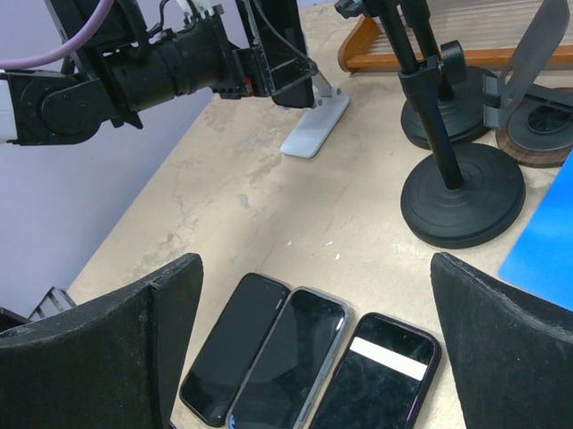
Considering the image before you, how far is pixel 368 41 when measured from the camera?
567mm

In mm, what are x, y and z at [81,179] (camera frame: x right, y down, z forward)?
(-352, -61, 700)

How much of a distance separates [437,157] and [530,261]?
0.363 feet

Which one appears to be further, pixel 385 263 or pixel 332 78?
pixel 332 78

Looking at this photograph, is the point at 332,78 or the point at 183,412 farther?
the point at 332,78

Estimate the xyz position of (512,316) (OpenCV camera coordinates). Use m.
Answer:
(0.051, 0.023, 0.083)

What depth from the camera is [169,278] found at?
12.1 cm

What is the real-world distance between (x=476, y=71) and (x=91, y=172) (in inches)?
24.77

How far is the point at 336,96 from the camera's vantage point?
53.3 cm

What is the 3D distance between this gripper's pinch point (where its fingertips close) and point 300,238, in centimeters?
29.9

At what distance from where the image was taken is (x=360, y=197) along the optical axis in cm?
42.8

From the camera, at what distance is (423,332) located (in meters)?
0.300

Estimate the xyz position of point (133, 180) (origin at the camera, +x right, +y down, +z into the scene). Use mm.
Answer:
(-284, -64, 758)

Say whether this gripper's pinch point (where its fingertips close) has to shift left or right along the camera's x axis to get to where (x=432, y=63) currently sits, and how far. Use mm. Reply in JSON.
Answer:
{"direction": "right", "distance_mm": 87}

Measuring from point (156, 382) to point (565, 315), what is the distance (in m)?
0.106

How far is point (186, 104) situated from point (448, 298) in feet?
2.458

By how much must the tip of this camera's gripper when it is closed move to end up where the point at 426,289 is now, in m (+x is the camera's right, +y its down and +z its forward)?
(0.110, 0.047, 0.179)

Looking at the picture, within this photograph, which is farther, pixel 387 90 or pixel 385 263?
pixel 387 90

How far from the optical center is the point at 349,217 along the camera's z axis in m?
0.422

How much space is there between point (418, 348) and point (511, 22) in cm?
39.8

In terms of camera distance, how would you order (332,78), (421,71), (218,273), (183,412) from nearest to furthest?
(421,71), (183,412), (218,273), (332,78)

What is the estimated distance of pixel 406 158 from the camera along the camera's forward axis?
16.61 inches

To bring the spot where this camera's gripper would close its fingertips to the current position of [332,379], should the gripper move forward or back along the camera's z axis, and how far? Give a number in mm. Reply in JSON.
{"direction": "forward", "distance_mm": 172}

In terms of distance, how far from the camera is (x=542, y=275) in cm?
27.7

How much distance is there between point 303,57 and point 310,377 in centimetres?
32.9

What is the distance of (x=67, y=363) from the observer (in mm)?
73

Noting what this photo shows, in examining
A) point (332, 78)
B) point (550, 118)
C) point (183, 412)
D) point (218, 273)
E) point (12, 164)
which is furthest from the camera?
point (12, 164)
